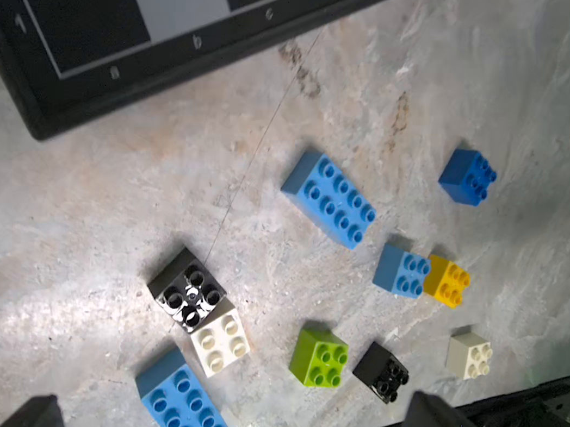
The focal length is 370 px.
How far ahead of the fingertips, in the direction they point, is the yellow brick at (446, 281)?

18.0 cm.

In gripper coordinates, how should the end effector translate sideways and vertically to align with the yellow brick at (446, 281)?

17.7 cm to the right; 10.1 cm down.

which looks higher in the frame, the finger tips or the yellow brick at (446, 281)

The yellow brick at (446, 281).

